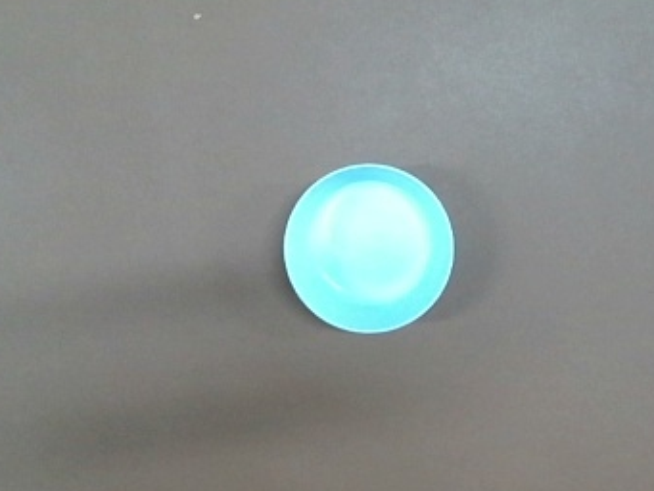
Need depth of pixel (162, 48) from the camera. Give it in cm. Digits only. 56.9
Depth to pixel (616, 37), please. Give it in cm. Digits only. 53.8
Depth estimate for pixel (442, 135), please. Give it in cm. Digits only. 55.7
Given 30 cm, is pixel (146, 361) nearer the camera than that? no
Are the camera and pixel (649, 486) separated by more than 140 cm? no
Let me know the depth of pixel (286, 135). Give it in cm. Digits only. 56.8
